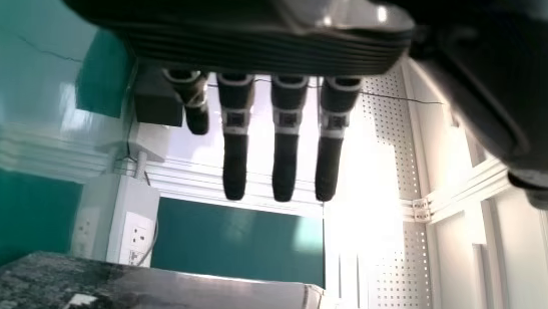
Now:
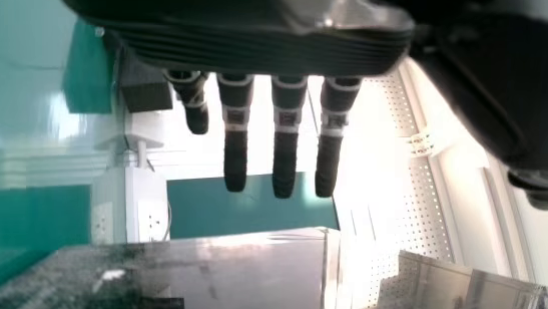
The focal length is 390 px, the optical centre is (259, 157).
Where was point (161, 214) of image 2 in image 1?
[148, 230]
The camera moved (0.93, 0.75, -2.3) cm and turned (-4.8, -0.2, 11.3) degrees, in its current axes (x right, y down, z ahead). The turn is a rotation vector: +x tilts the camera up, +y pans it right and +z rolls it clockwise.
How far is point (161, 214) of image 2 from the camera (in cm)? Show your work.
Match in image 1: (148, 230)
Lens distortion: small
Corrected for the turn = (148, 230) rotated by (4.8, 0.2, -11.3) degrees = (164, 217)
Disparity in x = 164 - 161 = 3 px, too small to triangulate
Depth by eye ≈ 88.6 cm
